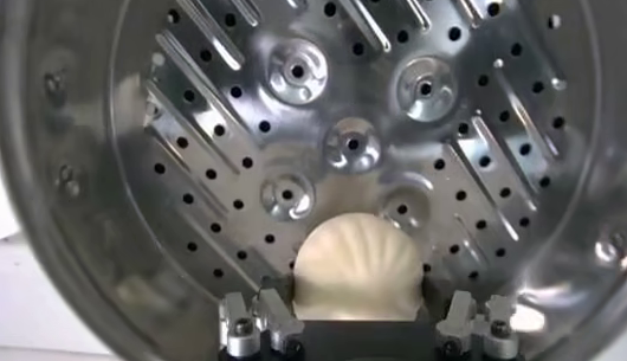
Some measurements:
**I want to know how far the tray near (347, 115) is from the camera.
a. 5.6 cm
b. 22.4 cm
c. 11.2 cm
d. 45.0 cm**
b

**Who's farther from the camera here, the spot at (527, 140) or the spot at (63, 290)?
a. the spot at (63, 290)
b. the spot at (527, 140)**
b

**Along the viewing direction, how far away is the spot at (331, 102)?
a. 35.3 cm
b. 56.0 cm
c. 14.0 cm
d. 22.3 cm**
d

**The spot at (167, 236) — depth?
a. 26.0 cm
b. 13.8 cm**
a

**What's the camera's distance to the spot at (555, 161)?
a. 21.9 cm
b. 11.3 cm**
a

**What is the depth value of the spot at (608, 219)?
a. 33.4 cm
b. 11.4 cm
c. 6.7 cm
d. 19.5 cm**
d

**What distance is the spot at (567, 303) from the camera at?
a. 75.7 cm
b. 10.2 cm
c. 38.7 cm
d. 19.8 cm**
d

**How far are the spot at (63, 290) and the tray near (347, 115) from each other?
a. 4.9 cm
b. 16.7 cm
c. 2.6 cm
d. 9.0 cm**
b

